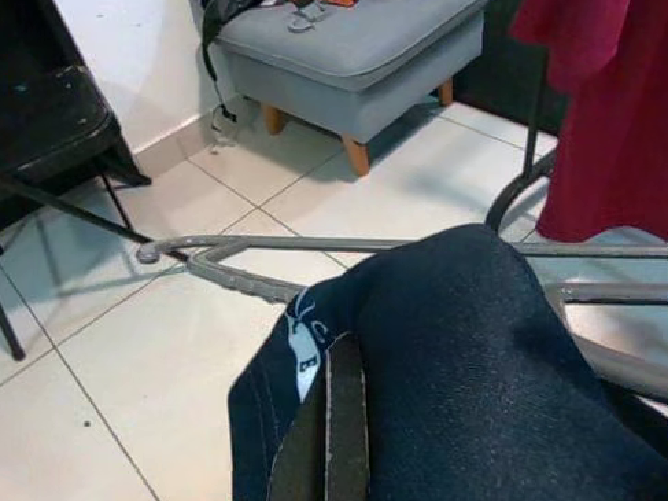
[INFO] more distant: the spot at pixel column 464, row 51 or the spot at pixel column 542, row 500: the spot at pixel column 464, row 51
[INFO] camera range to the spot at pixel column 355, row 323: 11 cm
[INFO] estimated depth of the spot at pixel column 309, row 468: 7 cm
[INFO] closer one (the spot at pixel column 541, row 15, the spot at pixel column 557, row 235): the spot at pixel column 541, row 15
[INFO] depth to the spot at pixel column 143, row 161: 139 cm
